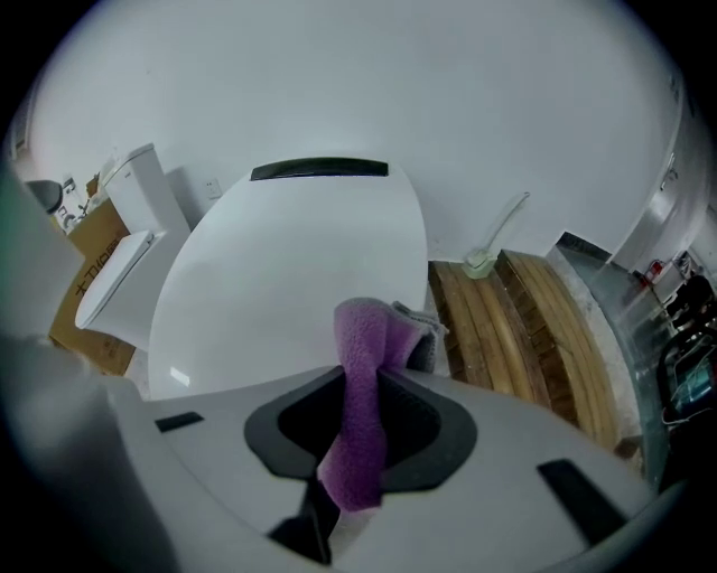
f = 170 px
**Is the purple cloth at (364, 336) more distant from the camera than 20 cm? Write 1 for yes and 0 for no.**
0

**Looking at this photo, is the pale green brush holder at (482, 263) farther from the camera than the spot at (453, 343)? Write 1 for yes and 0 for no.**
1

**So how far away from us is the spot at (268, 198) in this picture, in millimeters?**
about 255 mm

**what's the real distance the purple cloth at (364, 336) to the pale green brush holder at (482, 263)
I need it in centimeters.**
about 75.2 cm

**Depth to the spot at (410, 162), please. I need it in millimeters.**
about 447 mm

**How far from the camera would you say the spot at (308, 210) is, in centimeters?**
about 23.6 cm

